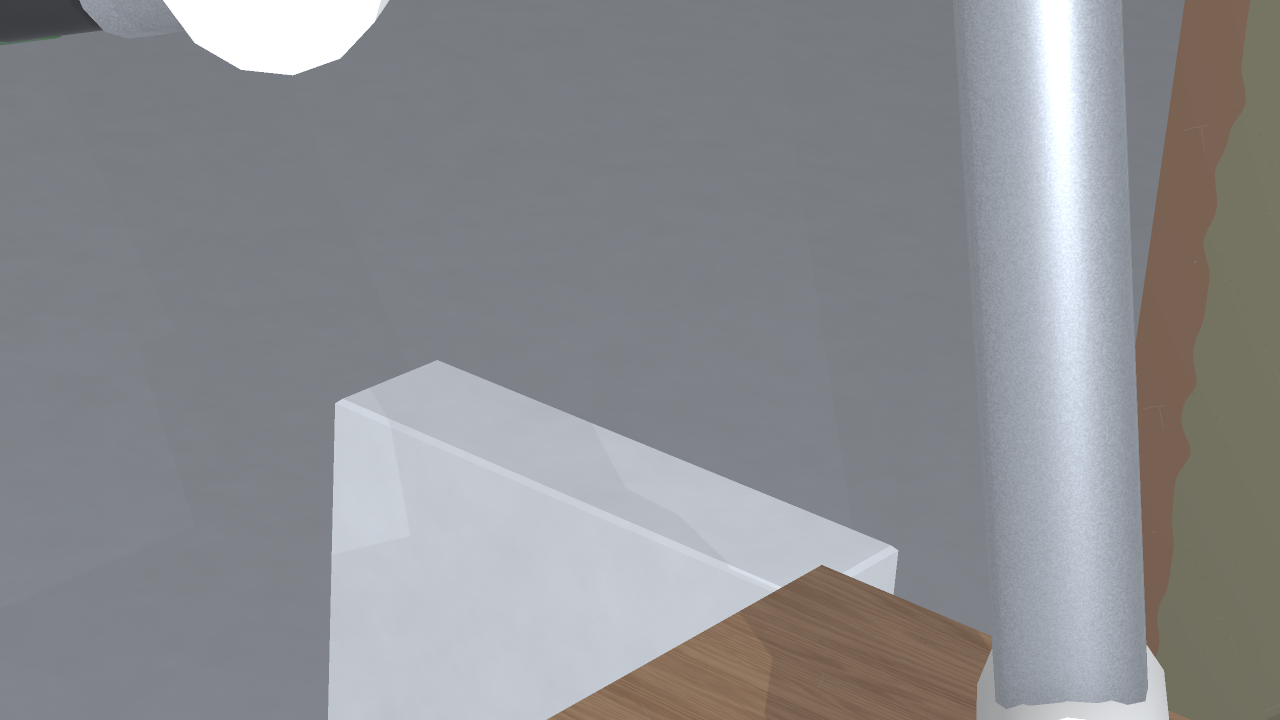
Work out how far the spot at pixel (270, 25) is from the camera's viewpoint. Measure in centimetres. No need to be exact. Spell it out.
Eighty-eight centimetres
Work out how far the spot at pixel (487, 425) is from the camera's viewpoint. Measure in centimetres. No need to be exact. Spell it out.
Two hundred eighteen centimetres
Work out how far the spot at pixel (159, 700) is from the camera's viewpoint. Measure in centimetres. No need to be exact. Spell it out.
Two hundred sixty-nine centimetres
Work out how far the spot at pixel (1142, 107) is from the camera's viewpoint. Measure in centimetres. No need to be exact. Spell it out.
Four hundred forty-seven centimetres
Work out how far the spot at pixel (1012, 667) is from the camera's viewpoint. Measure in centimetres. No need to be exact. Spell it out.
One hundred four centimetres
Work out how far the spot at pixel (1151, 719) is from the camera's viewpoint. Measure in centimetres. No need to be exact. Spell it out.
One hundred five centimetres
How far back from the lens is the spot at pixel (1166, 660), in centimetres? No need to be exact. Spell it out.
One hundred sixty-nine centimetres
